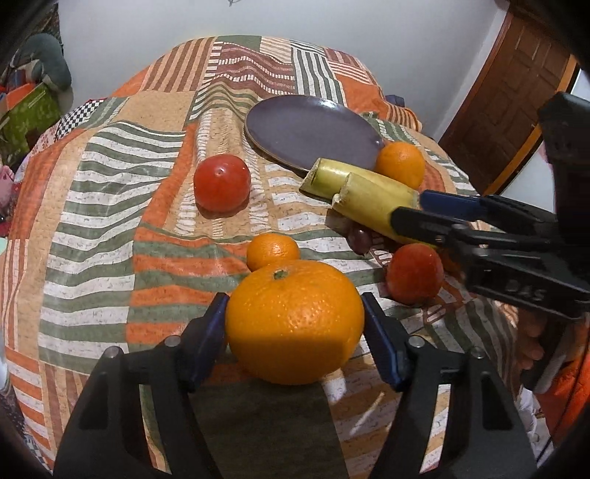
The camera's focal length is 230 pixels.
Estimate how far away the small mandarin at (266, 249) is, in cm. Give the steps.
Real size ≈ 3.3 cm
Edge pixels: (246, 255), (295, 242)
Size in the image = √((295 - 246)² + (255 - 242)²) = 51 px
Distance from the camera = focal length × real size / size in the image = 230 × 3.3 / 51 = 14.9 cm
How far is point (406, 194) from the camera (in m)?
0.192
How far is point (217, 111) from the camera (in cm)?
24.6
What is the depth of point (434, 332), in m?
0.127
